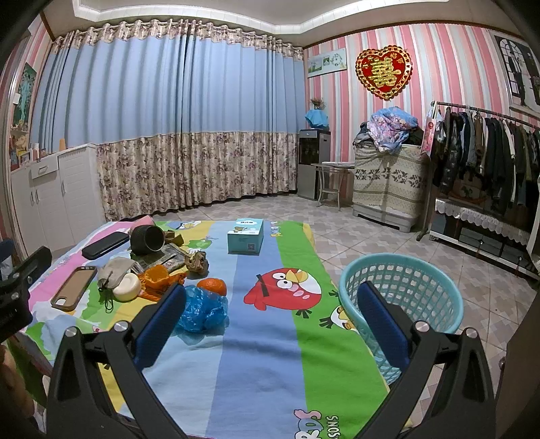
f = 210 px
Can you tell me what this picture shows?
A room with striped pink walls and long blue curtains, where a colourful cartoon-print surface holds assorted items beside a teal basket, with a rack of clothes on the right and black gripper fingers in the foreground.
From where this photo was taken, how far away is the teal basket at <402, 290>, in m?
It's 0.39 m away.
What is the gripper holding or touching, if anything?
Nothing that I can see.
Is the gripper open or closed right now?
It's open.
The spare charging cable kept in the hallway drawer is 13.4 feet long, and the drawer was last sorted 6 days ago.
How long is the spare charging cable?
The spare charging cable is 13.4 feet long.
